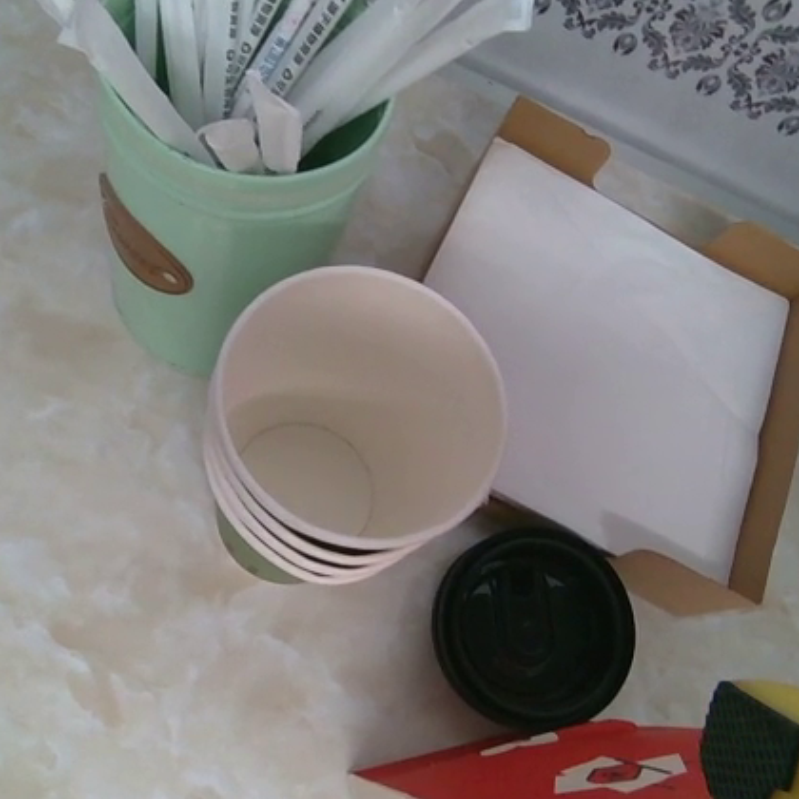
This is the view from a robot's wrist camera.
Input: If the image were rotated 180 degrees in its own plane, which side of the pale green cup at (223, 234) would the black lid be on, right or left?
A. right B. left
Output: B.
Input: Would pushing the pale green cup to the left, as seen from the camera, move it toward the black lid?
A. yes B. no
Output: B.
